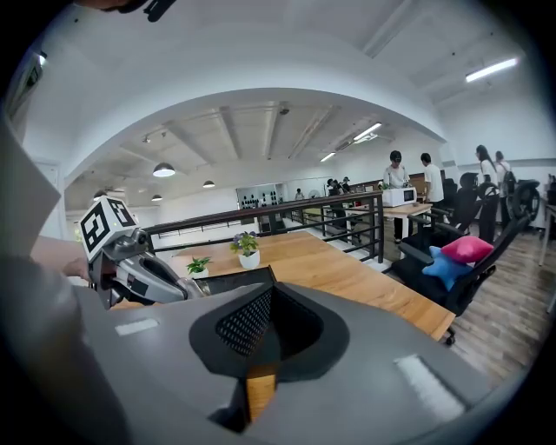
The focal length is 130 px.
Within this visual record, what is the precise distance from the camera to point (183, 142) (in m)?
3.083

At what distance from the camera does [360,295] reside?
280mm

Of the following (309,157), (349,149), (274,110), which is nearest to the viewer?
(274,110)

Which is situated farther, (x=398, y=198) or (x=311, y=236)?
(x=398, y=198)

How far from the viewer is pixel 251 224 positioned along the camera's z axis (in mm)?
5484

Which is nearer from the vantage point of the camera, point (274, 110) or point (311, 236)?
point (311, 236)

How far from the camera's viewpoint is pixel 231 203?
555.1 centimetres

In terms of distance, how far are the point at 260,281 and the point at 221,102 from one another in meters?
1.590

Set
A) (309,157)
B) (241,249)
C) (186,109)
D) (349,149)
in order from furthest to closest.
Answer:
(309,157) → (349,149) → (186,109) → (241,249)

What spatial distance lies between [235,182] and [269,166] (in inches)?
64.49

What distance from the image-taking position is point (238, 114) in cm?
276.8

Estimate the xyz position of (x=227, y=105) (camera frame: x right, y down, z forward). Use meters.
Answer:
(-0.523, -1.193, 1.075)

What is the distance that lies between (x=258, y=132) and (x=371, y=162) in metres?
4.084

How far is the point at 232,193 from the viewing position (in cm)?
547.7

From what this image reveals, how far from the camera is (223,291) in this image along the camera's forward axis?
285 millimetres

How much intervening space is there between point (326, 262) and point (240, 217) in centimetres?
78.4

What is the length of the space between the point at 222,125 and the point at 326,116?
2899 millimetres

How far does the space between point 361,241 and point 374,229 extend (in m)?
0.926

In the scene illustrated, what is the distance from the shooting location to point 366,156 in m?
4.046

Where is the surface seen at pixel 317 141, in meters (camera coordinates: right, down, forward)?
(1.592, -3.080, 4.625)

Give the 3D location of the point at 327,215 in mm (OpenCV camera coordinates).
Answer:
(1055, -71, 2676)

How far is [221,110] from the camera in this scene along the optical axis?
235.3 centimetres

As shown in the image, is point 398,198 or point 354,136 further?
point 354,136
